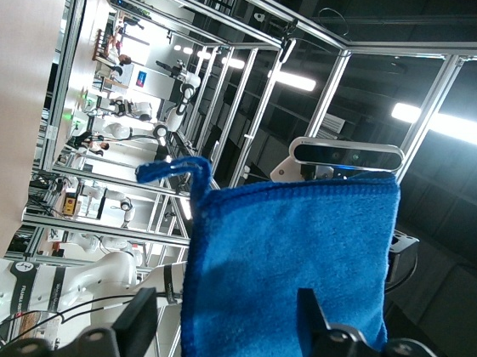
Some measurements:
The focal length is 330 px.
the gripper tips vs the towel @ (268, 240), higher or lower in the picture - Lower
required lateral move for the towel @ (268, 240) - Right
